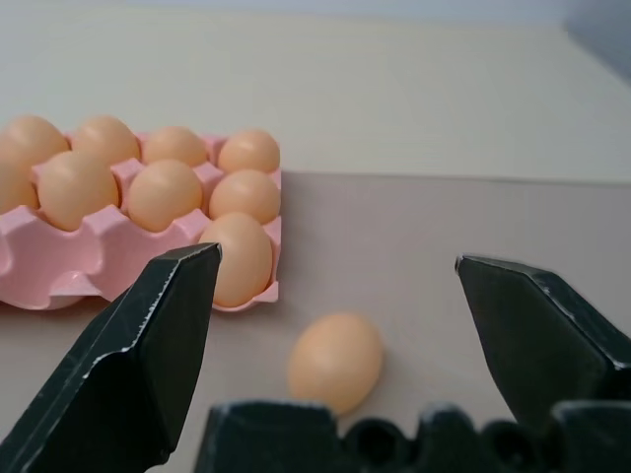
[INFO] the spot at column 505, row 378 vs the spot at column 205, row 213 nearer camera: The spot at column 505, row 378.
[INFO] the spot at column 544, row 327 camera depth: 2.7 in.
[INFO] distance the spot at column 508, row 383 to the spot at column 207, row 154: 9.3 in.
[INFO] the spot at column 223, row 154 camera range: 10.0 in.
